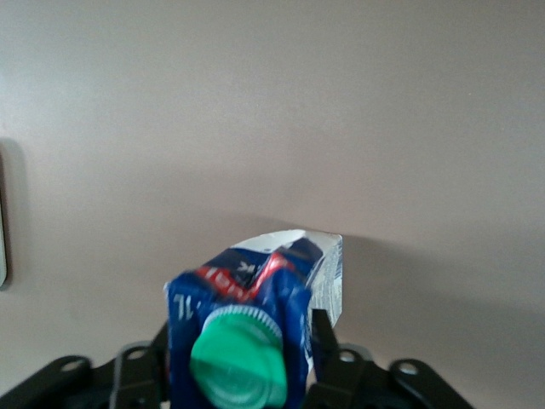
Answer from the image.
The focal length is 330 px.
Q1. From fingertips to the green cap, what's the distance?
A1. 4.0 cm

